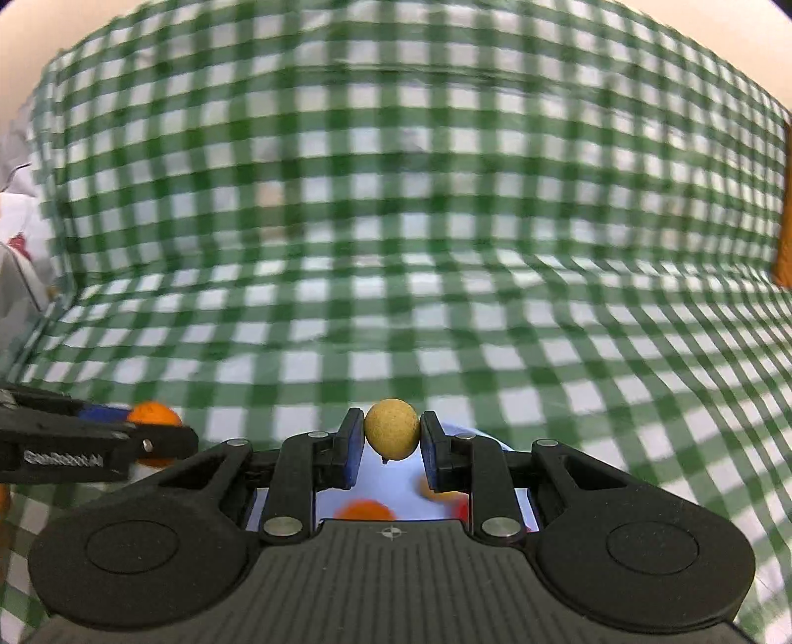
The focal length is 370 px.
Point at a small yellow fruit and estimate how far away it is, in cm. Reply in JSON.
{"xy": [391, 425], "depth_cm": 13.5}
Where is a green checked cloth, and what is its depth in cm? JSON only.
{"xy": [510, 218], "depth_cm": 46.1}
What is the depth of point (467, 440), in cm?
10.0
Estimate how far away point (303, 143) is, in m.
0.396
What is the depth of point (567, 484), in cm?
6.9
